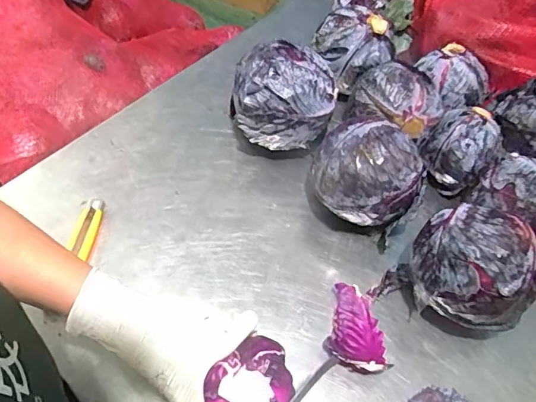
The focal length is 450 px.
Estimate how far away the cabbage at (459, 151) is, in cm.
66.2
